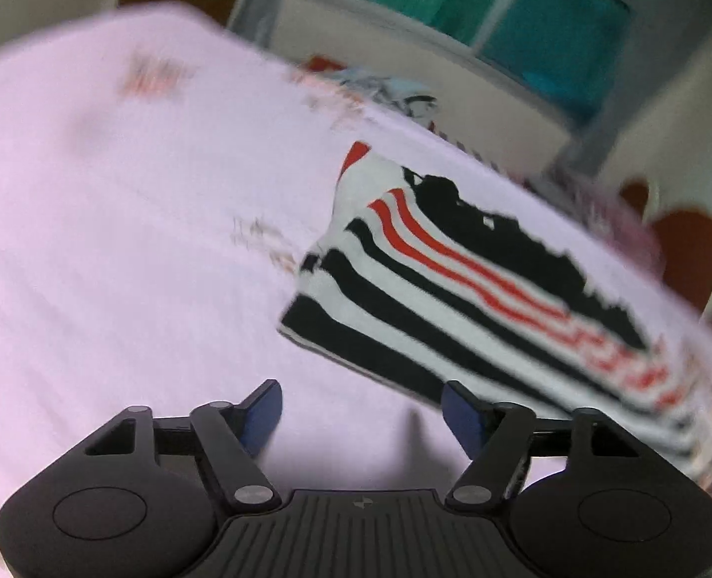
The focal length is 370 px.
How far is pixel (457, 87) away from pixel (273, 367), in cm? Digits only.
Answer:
196.9
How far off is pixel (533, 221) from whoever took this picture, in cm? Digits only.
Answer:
50.9
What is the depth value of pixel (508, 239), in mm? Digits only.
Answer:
407
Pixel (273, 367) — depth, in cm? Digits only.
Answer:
17.1
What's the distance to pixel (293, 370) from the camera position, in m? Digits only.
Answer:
0.174
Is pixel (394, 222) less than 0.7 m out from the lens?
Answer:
Yes.
